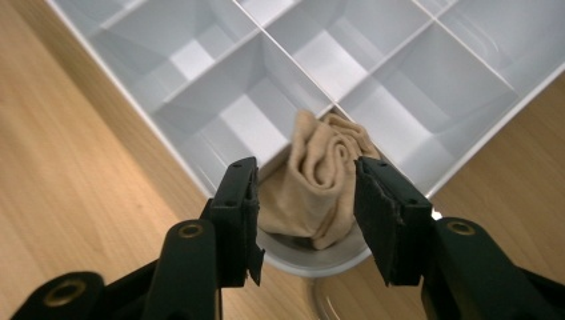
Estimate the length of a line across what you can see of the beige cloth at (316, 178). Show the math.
True size ≈ 6.6 cm
Edge pixels: (294, 235), (340, 117)
Size in the image = sqrt((340 - 294)^2 + (235 - 117)^2) = 127 px
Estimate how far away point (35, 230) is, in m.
0.203
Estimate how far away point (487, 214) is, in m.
0.198
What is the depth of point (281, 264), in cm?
11.8
